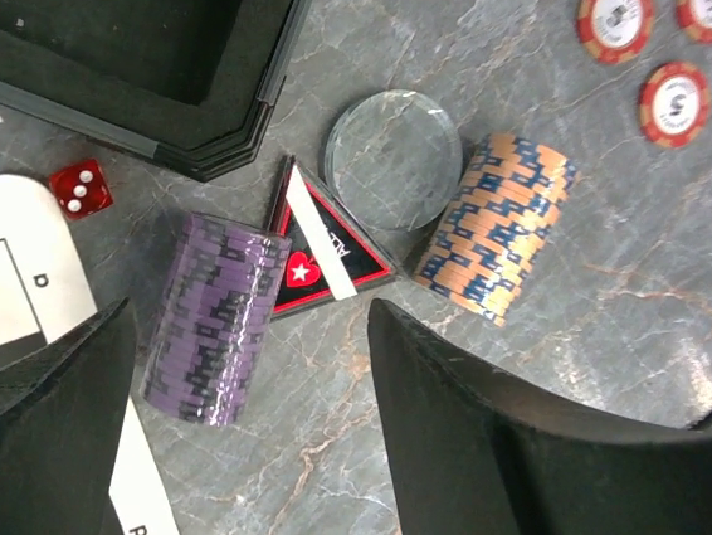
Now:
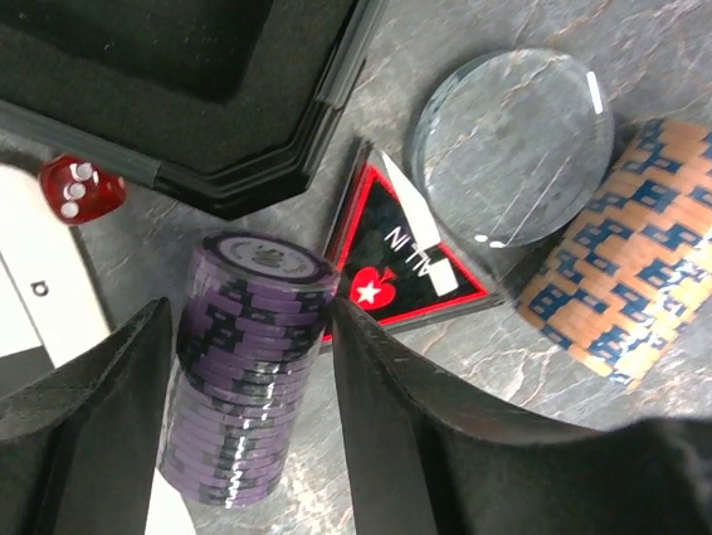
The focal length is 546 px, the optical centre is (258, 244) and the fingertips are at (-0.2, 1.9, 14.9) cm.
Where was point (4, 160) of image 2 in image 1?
[20, 174]
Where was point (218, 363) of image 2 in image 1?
[199, 296]
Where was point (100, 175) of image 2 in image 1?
[97, 179]
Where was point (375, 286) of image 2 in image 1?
[305, 267]
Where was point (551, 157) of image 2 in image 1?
[423, 167]
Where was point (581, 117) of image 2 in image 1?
[439, 138]
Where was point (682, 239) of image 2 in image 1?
[511, 208]
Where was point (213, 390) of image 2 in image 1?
[195, 317]
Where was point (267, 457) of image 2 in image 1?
[235, 381]
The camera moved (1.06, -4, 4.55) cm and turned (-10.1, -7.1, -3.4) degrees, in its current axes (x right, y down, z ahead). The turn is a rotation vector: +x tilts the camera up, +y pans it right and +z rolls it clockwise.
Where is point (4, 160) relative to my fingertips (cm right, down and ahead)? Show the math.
Match in image 1: (20, 174)
Lens distortion: small
Without the rotation = (20, 174) rotated by (10.1, 7.1, 3.4) degrees = (96, 66)
Disparity in y = 66 - 160 = -94 px
Pixels from centre = 66 - 244 = -178 px
Depth = (focal length * move down - pixels from centre * move ahead) / disparity = (546 * (-4) - (-178) * 4.55) / (-94) = (-2184 - (-809.9)) / (-94) = -1374.1 / (-94) = 14.6 cm
Right of the camera = (x - centre x) * depth / focal length = (4 - 258) * 14.6 / 546 = -6.8 cm
Down from the camera = (y - centre y) * depth / focal length = (160 - 244) * 14.6 / 546 = -2.2 cm
From the fingertips = (right, down, depth) - fingertips = (-6.8, -2.2, 14.6) - (-0.2, 1.9, 14.9) = (-6.6, -4.1, -0.3) cm
Between the fingers? no
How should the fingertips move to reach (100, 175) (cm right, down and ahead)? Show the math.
Match in image 1: (97, 179)
Lens distortion: small
Without the rotation = (97, 179) rotated by (10.1, 7.1, 3.4) degrees = (171, 74)
Disparity in y = 74 - 175 = -101 px
Pixels from centre = 74 - 244 = -170 px
Depth = (focal length * move down - pixels from centre * move ahead) / disparity = (546 * (-4) - (-170) * 4.55) / (-101) = (-2184 - (-773.5)) / (-101) = -1410.5 / (-101) = 14.0 cm
Right of the camera = (x - centre x) * depth / focal length = (100 - 258) * 14.0 / 546 = -4.1 cm
Down from the camera = (y - centre y) * depth / focal length = (175 - 244) * 14.0 / 546 = -1.8 cm
From the fingertips = (right, down, depth) - fingertips = (-4.1, -1.8, 14.0) - (-0.2, 1.9, 14.9) = (-3.9, -3.7, -0.9) cm
Between the fingers? no
